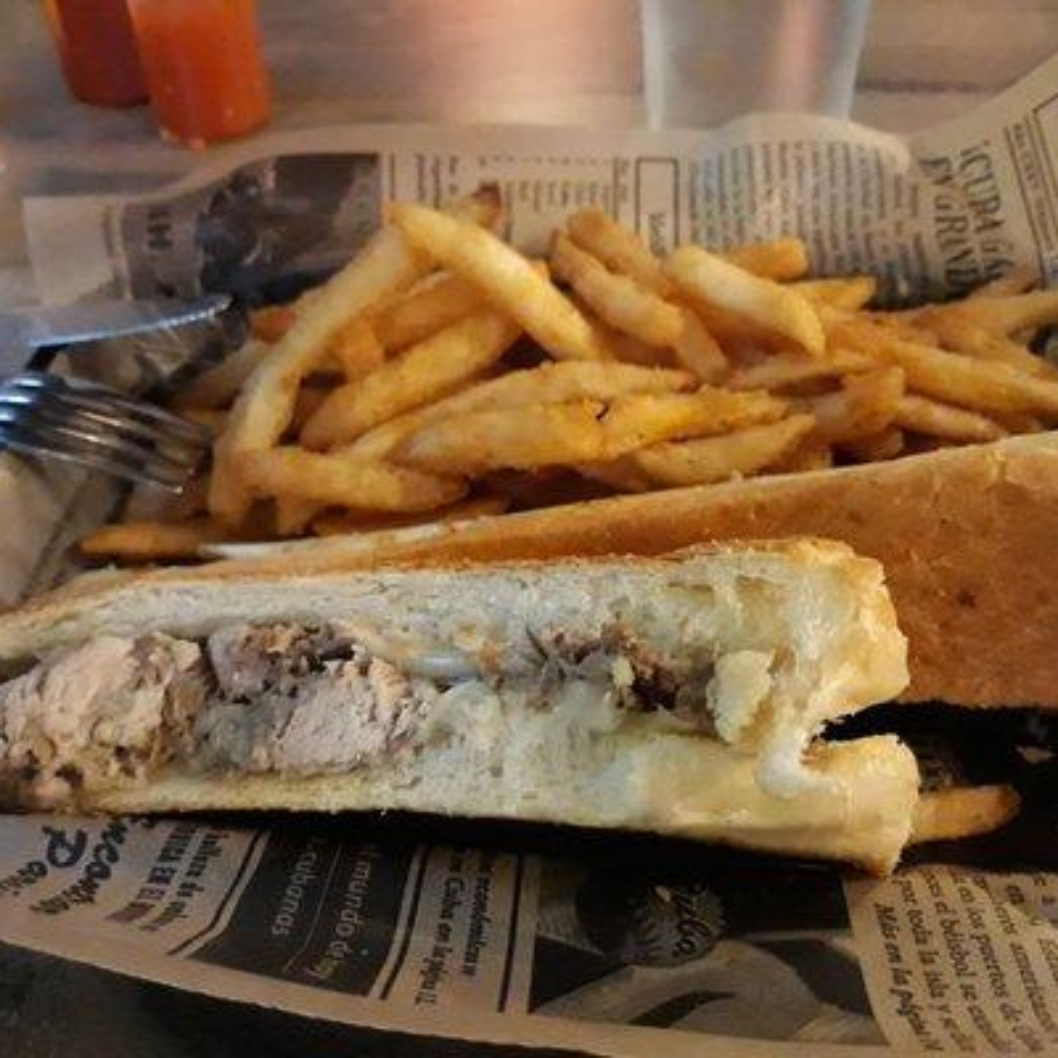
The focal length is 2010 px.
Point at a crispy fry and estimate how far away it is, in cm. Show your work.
Position in the image: (525, 395)
Edges: (347, 448), (681, 371)
Span in the image = √((681 − 347)² + (448 − 371)²) = 343 px
Physical span ≈ 6.5 cm
Depth = focal length × physical span ÷ span in the image = 2010 × 6.5 ÷ 343 = 38.1 cm
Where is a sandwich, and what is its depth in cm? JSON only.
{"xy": [466, 699], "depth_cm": 33.0}
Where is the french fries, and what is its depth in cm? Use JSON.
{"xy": [583, 382], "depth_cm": 38.0}
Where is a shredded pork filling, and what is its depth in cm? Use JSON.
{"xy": [263, 704], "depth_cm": 33.2}
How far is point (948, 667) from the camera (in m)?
0.366
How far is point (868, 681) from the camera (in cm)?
31.1
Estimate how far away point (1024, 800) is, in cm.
36.7
